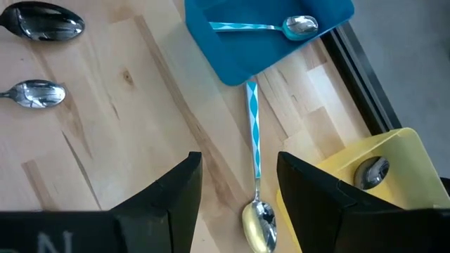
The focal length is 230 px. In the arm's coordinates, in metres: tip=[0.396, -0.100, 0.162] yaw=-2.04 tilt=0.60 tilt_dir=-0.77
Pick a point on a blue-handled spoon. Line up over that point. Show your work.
Blue-handled spoon: pixel (256, 155)
Spot straight below the gripper: (204, 169)
Gap right in the image ≈ 0.060 m
Gap up in the image ≈ 0.017 m
Image right, in the arm's axes = (cos(yaw), sin(yaw)) = (cos(-2.04), sin(-2.04)) = (-0.452, -0.892)
Image up, in the arm's axes = (-sin(yaw), cos(yaw)) = (0.892, -0.452)
Move = gap right × image right + gap up × image up = 0.060 × (-0.452, -0.892) + 0.017 × (0.892, -0.452) = (-0.012, -0.061) m
Goal = tip + move = (0.396, -0.100) + (-0.012, -0.061) = (0.384, -0.161) m
Length of the move = √((-0.012)² + (-0.061)²) = 0.062 m
Lined up already (within 0.02 m)? 0.062 ≥ 0.02, so no
